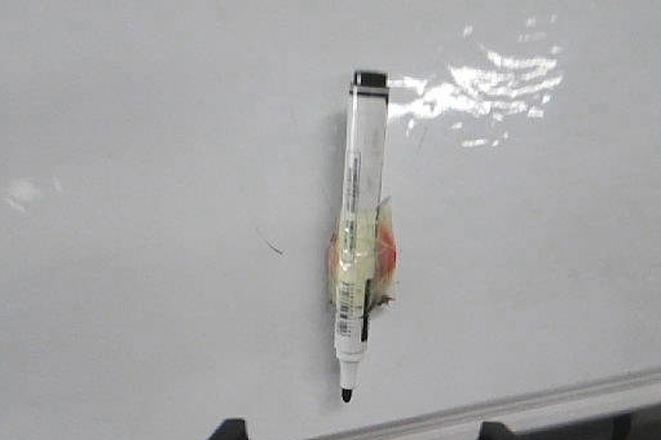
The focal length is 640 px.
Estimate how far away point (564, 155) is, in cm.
28.1
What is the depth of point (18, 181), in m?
0.261
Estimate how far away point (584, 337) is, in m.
0.306
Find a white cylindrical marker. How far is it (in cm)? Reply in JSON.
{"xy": [368, 89], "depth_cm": 23.8}
